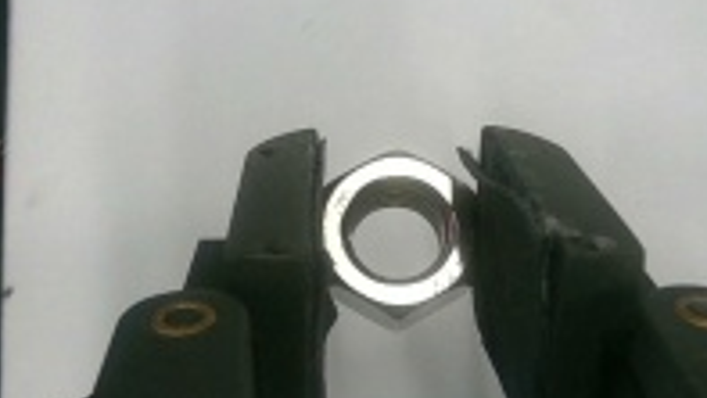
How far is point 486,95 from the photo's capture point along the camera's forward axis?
146 mm

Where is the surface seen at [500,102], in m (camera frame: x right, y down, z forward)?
(0.027, -0.018, 0.145)

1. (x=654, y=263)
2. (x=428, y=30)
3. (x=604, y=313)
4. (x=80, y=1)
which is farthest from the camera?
(x=80, y=1)

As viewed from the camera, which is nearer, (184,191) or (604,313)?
(604,313)

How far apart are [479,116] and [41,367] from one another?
9.6 cm

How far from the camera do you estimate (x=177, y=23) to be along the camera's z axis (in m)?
0.165

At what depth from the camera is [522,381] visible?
86 millimetres

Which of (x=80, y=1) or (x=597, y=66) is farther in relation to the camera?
(x=80, y=1)

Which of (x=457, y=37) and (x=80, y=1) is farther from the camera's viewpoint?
(x=80, y=1)

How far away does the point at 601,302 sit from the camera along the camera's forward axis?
0.257 ft

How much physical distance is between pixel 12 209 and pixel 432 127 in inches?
3.45

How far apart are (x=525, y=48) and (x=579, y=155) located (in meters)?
0.023

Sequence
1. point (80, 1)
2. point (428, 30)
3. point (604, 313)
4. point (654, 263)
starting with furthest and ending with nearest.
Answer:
point (80, 1) > point (428, 30) > point (654, 263) > point (604, 313)

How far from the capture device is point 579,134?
0.140m

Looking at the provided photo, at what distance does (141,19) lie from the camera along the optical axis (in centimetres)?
16.8

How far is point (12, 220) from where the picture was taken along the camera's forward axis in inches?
6.28

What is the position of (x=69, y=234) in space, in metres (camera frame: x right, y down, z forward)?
(-0.057, 0.007, 0.156)

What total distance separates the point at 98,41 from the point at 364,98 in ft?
0.202

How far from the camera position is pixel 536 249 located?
0.081 m

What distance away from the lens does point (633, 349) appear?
7.7 centimetres

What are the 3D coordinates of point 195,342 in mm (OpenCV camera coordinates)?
(-14, 13, 71)

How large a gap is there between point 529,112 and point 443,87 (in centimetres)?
1.7
